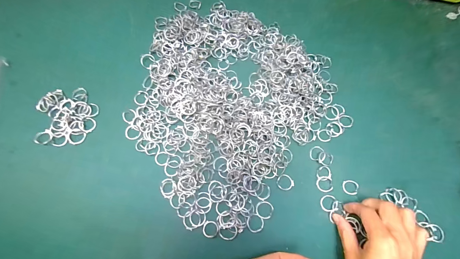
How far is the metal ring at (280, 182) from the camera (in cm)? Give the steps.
Edges: (276, 182), (294, 182)
Real size ≈ 2.4 cm
Apparent size = 294 - 276 = 18 px
Focal length ≈ 240 px
Depth = focal length × real size / apparent size = 240 × 2.4 / 18 = 32.0 cm
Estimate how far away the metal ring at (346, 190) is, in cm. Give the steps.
Edges: (342, 187), (358, 187)
Real size ≈ 2.3 cm
Apparent size = 358 - 342 = 16 px
Depth = focal length × real size / apparent size = 240 × 2.3 / 16 = 34.5 cm
